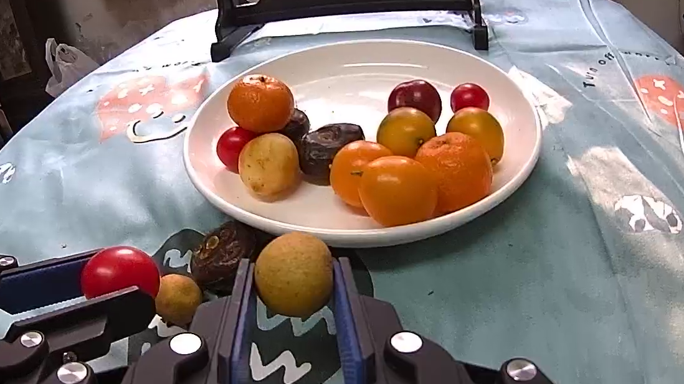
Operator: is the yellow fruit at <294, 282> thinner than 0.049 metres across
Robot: yes
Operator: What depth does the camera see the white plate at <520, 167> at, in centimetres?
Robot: about 18.9 centimetres
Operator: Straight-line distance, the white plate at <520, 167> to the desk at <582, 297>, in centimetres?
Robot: about 8.1 centimetres
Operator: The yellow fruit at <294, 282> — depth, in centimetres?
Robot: about 10.8 centimetres
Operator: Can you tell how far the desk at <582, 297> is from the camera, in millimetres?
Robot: about 144 millimetres
